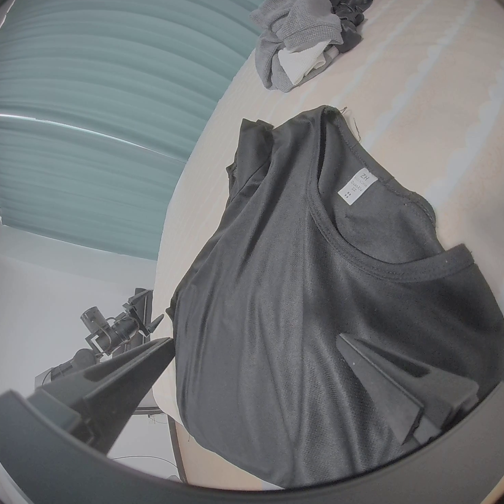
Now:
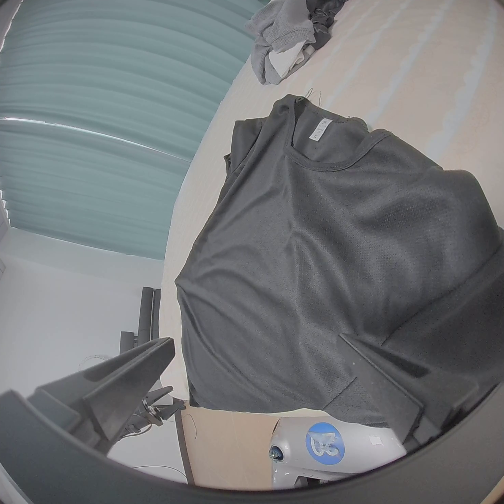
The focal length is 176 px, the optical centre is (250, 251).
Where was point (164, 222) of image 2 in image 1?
[158, 223]
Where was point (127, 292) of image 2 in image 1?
[120, 293]
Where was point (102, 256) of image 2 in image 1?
[95, 256]
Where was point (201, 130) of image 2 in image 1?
[198, 129]
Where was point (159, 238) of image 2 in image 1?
[153, 238]
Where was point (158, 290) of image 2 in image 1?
[150, 291]
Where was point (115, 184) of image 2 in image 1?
[107, 183]
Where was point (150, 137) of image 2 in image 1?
[145, 135]
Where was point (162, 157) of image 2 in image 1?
[157, 156]
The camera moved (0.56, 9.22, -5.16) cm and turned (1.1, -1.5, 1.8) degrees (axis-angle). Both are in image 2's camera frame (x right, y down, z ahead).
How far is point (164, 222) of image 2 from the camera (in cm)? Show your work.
Match in image 1: (158, 223)
Lens distortion: too large to triangulate
Depth ≈ 201.6 cm
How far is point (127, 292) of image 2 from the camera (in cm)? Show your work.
Match in image 1: (120, 293)
Lens distortion: too large to triangulate
Depth ≈ 204.4 cm
